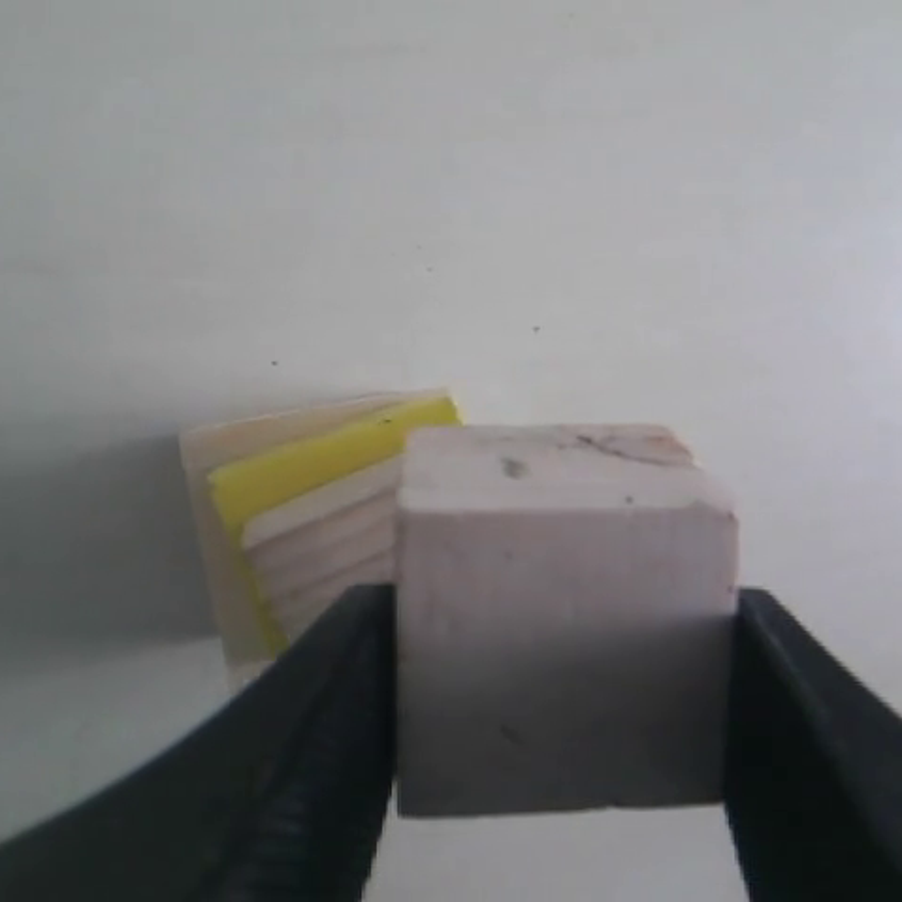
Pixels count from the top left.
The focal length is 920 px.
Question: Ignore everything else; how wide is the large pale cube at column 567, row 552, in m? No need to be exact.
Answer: 0.04 m wide.

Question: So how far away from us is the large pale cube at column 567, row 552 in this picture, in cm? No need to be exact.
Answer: Maybe 10 cm.

